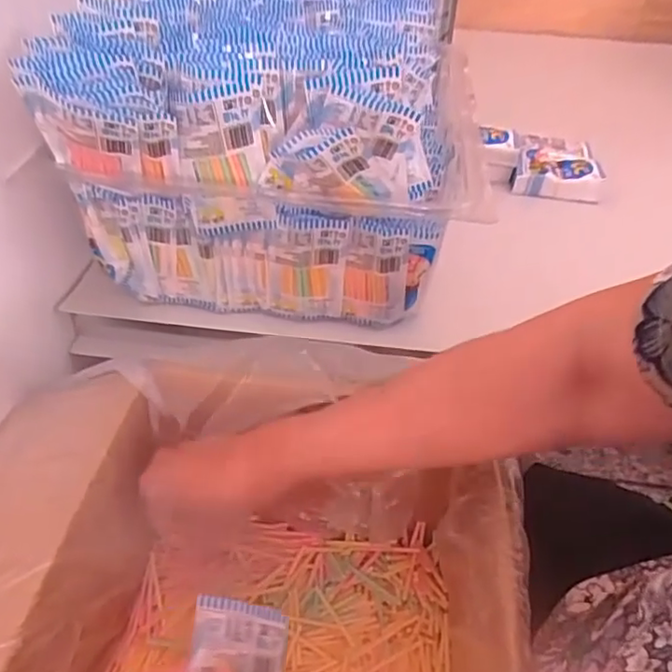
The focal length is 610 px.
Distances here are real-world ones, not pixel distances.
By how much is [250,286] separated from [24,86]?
209 mm

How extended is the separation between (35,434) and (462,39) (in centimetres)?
133.9

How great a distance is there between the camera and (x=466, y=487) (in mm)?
400

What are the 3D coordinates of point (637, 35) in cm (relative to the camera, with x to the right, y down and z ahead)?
(67.3, -66.6, 142.7)

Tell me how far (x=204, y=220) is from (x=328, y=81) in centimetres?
13.3

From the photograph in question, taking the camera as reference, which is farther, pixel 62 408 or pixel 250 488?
pixel 62 408

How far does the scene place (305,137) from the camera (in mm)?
409

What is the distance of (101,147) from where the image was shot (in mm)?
416

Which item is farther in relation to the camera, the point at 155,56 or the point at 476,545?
the point at 155,56

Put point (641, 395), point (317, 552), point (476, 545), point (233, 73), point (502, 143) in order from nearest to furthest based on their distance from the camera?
point (641, 395)
point (476, 545)
point (233, 73)
point (317, 552)
point (502, 143)

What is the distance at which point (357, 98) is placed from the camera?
401 millimetres

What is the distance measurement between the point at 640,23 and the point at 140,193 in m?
1.385

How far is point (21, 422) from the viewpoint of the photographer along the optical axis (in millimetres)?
439

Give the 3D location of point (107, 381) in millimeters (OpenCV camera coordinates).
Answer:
(-168, 35, 442)

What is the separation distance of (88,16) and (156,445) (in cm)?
29.9

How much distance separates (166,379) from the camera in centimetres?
43.9

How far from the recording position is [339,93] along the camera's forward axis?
400 mm

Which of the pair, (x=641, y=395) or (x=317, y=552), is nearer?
(x=641, y=395)

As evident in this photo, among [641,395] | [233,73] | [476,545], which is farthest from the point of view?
[233,73]

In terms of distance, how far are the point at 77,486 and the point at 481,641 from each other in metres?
0.257

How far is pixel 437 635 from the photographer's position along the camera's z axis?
0.463m

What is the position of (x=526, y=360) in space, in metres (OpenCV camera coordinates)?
(0.106, 0.015, 0.341)

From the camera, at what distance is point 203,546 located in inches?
20.79
